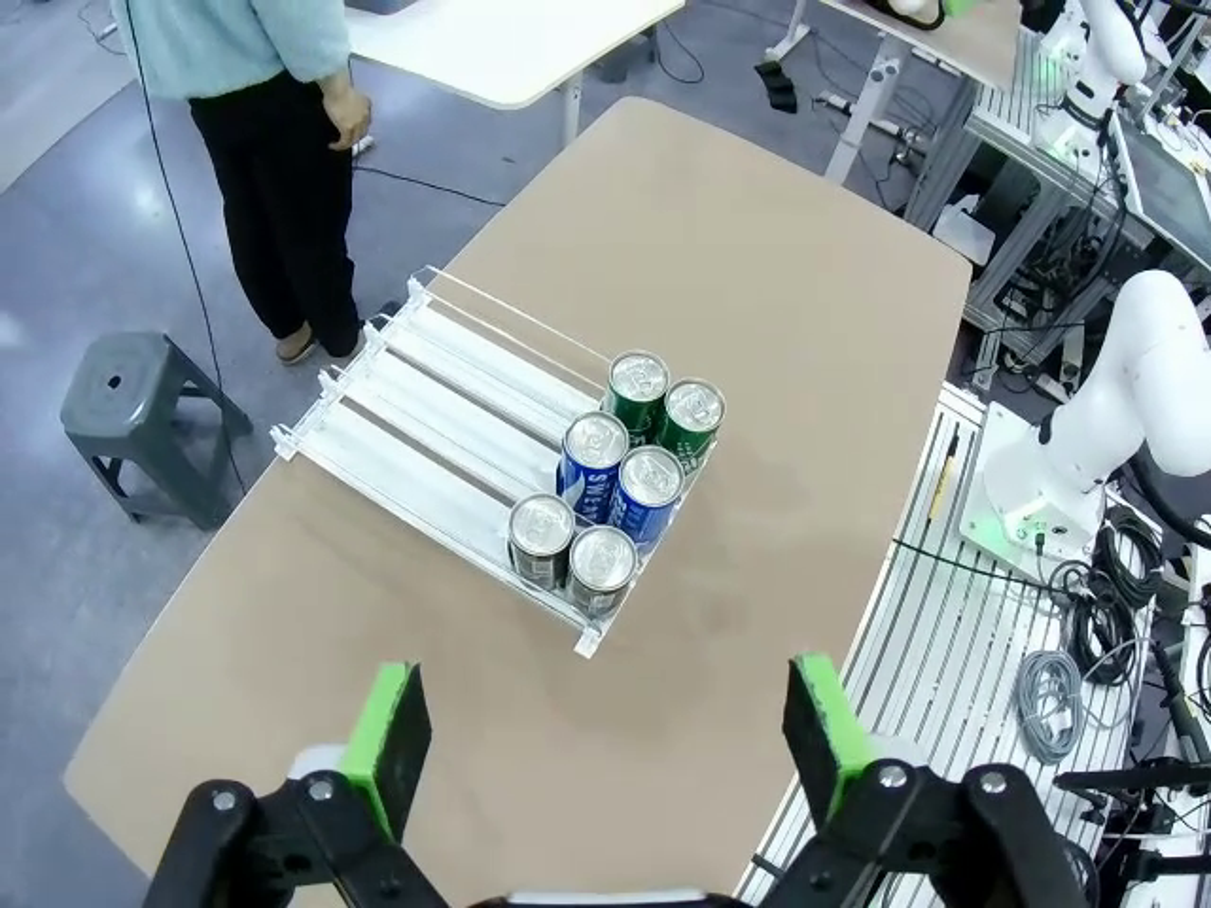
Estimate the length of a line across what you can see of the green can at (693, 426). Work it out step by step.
Actual span ≈ 4.5 cm
Endpoints: (664, 412), (713, 436)
Span in the image = √((713 - 664)² + (436 - 412)²) = 55 px
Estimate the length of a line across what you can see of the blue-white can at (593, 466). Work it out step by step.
Actual span ≈ 4.5 cm
Endpoints: (562, 457), (617, 473)
Span in the image = √((617 - 562)² + (473 - 457)²) = 57 px
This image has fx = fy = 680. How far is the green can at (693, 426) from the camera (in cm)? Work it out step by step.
Distance from the camera = focal length · actual span / span in the image = 680 · 4.5 / 55 = 55.6 cm
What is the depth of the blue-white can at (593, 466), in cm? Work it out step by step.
Distance from the camera = focal length · actual span / span in the image = 680 · 4.5 / 57 = 53.7 cm
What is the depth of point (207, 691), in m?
0.54
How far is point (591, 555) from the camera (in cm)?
51.2
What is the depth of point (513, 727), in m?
0.56
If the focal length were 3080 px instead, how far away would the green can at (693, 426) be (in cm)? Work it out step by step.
Distance from the camera = focal length · actual span / span in the image = 3080 · 4.5 / 55 = 252.0 cm
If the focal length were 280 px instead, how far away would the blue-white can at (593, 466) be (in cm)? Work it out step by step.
Distance from the camera = focal length · actual span / span in the image = 280 · 4.5 / 57 = 22.1 cm
